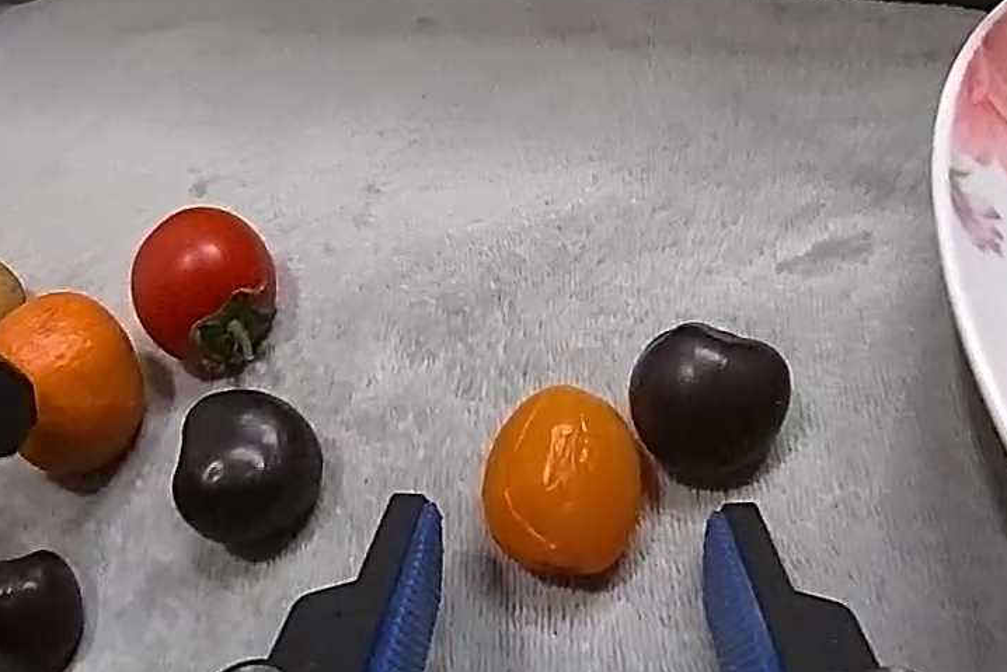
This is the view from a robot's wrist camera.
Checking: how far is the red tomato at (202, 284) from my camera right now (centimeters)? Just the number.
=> 15.8
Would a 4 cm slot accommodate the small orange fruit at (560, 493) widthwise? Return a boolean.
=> True
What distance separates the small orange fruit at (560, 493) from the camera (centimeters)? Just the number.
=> 12.1
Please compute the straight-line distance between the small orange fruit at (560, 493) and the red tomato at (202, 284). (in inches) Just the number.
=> 3.3
